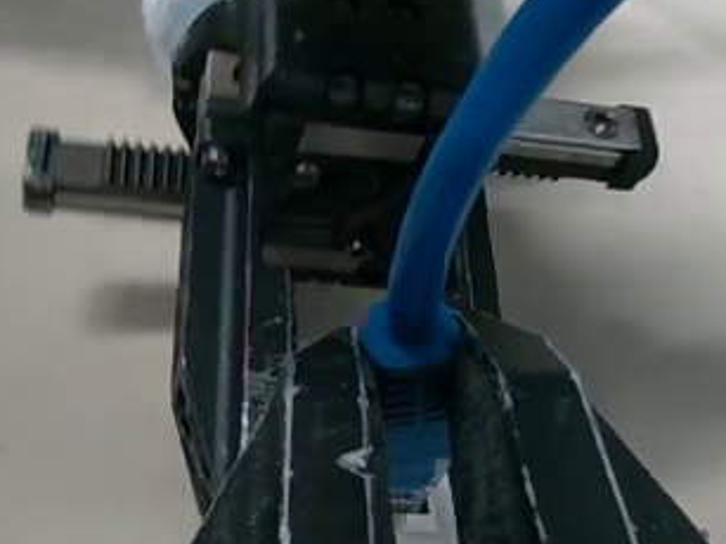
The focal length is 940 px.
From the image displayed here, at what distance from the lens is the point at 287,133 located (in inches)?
4.89

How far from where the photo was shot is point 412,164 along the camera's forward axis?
13.0 centimetres

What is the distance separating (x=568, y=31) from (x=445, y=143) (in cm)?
1.4

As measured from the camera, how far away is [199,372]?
0.379ft

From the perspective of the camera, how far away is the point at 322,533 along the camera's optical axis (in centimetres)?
6.5

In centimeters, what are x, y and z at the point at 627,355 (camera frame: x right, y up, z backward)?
(4.8, -1.5, -17.1)

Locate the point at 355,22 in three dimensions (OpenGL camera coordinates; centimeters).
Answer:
(-0.1, 3.3, -12.3)

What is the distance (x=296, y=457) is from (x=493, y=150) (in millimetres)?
28

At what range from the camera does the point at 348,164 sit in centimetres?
13.0

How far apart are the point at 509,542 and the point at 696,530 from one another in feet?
0.043

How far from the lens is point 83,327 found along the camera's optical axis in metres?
0.156

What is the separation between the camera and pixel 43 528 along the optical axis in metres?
0.135

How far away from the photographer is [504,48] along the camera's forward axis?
6.8cm

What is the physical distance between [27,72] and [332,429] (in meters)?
0.157

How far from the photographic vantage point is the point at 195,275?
0.400 ft

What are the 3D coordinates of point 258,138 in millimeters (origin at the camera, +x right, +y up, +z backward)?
(-14, 18, -126)
